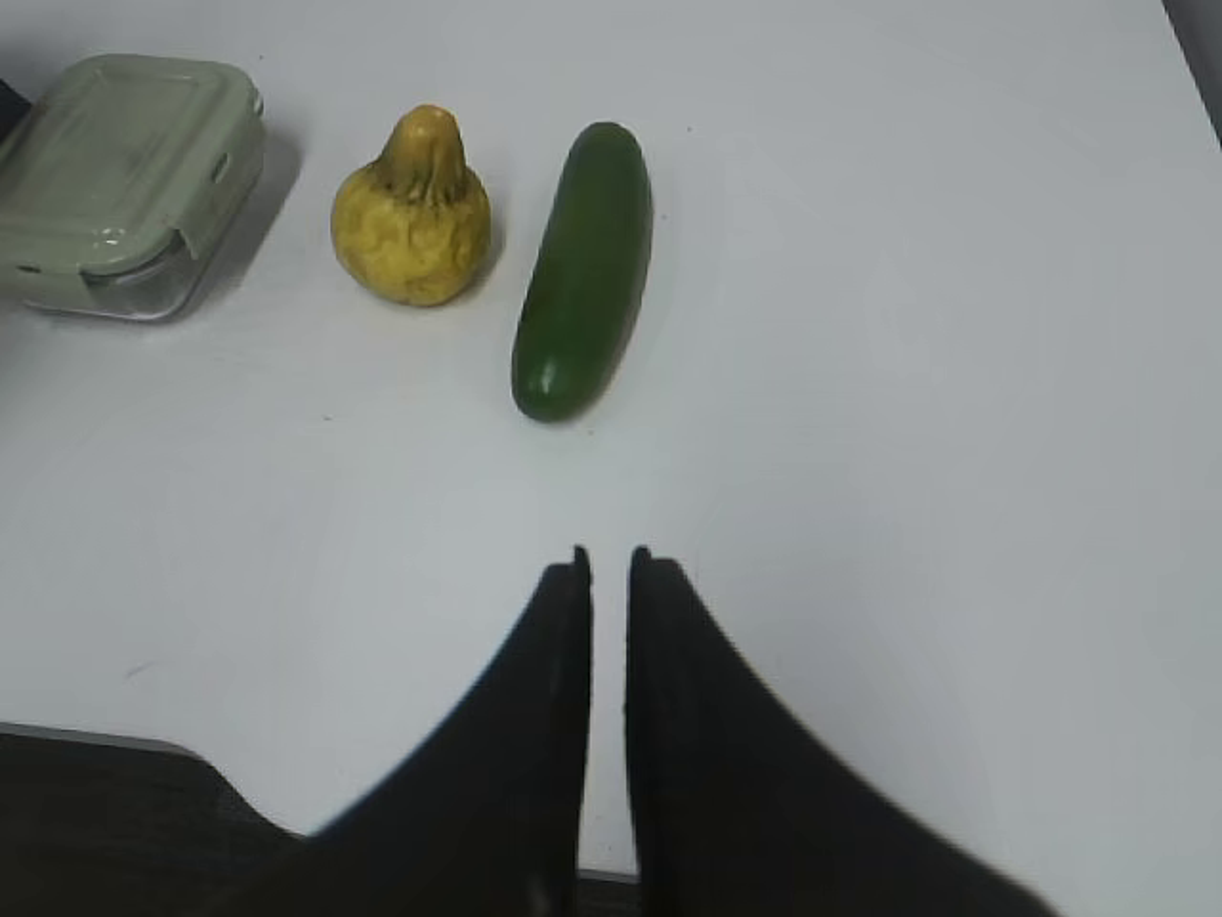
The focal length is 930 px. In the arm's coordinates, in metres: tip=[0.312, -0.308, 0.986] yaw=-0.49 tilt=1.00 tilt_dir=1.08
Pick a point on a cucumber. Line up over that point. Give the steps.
Cucumber: at (583, 295)
Going straight down, the gripper lands at: (596, 867)
Error right in the image ~ -0.004 m
Error up in the image ~ 0.219 m
Image right, in the arm's axes = (cos(yaw), sin(yaw)) = (cos(-0.49), sin(-0.49)) = (0.882, -0.471)
Image up, in the arm's axes = (-sin(yaw), cos(yaw)) = (0.471, 0.882)
Move = error right * image right + error up * image up = -0.004 * (0.882, -0.471) + 0.219 * (0.471, 0.882) = (0.100, 0.195) m
New position = tip + move = (0.312, -0.308) + (0.100, 0.195) = (0.412, -0.113) m
Length of the move = sqrt(0.100**2 + 0.195**2) = 0.219 m
Lined up before moving (within 0.02 m)? 0.219 >= 0.02, so no
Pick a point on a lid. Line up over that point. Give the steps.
Lid: at (107, 163)
Going straight down, the gripper lands at: (596, 867)
Error right in the image ~ -0.214 m
Error up in the image ~ 0.284 m
Image right, in the arm's axes = (cos(yaw), sin(yaw)) = (cos(-0.49), sin(-0.49)) = (0.882, -0.471)
Image up, in the arm's axes = (-sin(yaw), cos(yaw)) = (0.471, 0.882)
Move = error right * image right + error up * image up = -0.214 * (0.882, -0.471) + 0.284 * (0.471, 0.882) = (-0.055, 0.351) m
New position = tip + move = (0.312, -0.308) + (-0.055, 0.351) = (0.257, 0.043) m
Length of the move = sqrt((-0.055)**2 + 0.351**2) = 0.355 m
Lined up before moving (within 0.02 m)? 0.355 >= 0.02, so no
